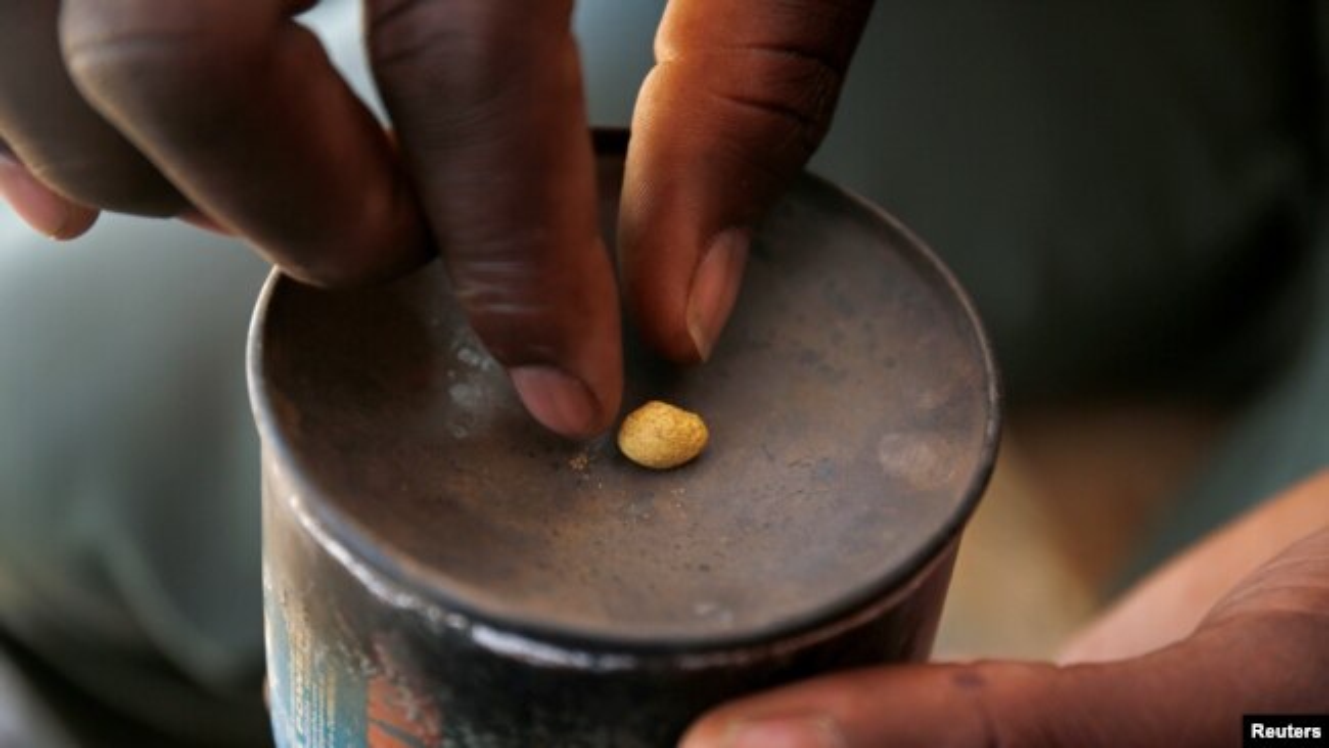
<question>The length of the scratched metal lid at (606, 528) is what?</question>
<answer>0.072 m</answer>
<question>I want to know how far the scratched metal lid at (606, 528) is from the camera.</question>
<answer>0.242 m</answer>
